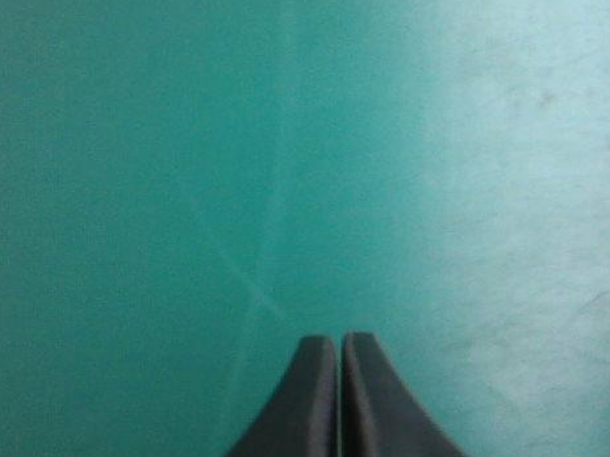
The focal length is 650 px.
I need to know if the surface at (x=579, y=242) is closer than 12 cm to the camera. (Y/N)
N

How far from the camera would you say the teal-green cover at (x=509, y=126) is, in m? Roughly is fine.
It's 0.29 m away.

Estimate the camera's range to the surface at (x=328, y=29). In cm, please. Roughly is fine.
Approximately 32 cm.

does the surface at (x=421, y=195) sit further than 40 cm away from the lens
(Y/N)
N

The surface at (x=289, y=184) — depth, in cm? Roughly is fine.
The camera is 31 cm from the surface at (x=289, y=184).

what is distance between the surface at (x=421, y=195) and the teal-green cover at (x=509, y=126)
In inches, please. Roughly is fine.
roughly 2 in

